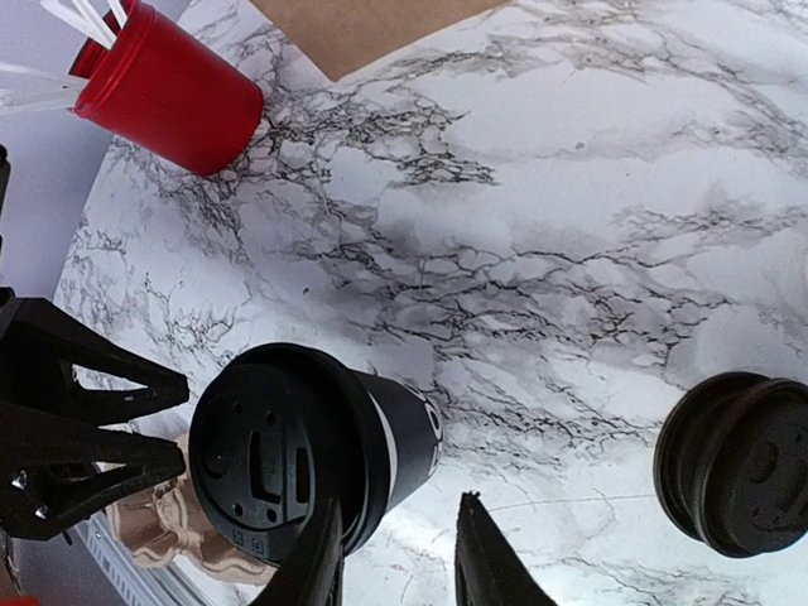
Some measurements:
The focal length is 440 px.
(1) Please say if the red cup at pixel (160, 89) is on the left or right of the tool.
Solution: left
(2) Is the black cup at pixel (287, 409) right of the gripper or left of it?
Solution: left
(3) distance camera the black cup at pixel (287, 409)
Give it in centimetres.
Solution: roughly 13.4 centimetres
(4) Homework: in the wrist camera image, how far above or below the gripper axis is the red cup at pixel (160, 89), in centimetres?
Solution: up: 11.1 centimetres
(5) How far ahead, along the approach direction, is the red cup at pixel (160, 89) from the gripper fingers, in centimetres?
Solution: roughly 24.9 centimetres
